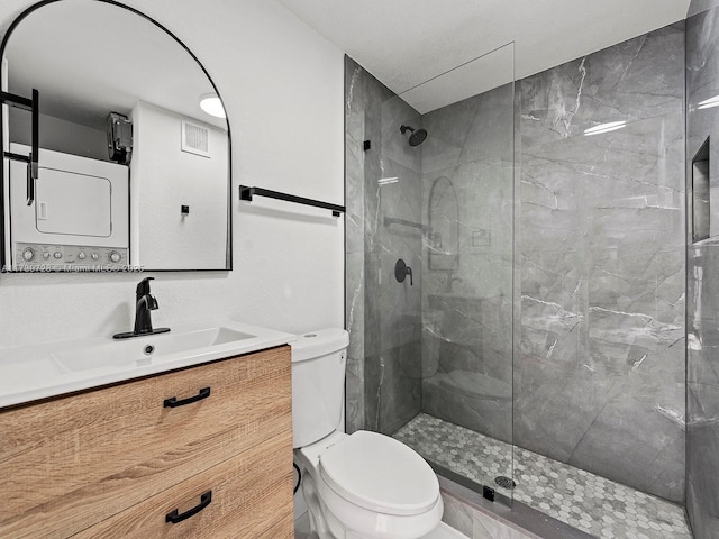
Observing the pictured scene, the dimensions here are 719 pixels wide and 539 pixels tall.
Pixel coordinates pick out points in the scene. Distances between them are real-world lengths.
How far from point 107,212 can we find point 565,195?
2227 mm

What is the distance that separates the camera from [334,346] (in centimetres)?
147

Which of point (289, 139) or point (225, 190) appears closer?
point (225, 190)

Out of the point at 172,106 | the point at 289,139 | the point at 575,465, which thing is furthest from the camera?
the point at 575,465

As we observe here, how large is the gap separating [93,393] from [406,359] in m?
1.61

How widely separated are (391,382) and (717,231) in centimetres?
160

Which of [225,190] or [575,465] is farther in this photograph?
[575,465]

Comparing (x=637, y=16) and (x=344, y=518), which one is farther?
(x=637, y=16)

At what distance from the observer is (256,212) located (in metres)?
1.51

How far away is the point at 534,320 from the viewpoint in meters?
2.14

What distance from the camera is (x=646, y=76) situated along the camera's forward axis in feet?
5.98

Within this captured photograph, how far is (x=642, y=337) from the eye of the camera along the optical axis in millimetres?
1817

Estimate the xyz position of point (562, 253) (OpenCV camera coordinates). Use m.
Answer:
(1.19, -0.10, 2.05)

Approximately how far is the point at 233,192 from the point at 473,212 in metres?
1.13

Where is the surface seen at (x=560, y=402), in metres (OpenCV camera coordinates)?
(1.17, 0.78, 2.04)

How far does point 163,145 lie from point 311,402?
3.62 feet

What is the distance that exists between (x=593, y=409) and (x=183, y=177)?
7.64ft

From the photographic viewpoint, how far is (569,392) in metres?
2.02

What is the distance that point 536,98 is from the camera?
217cm

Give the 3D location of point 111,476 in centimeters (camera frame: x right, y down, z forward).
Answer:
(-51, 43, 72)

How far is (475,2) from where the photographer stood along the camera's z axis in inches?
62.9

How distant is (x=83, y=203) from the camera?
1042mm

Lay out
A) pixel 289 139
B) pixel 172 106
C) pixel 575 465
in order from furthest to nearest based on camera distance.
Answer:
1. pixel 575 465
2. pixel 289 139
3. pixel 172 106
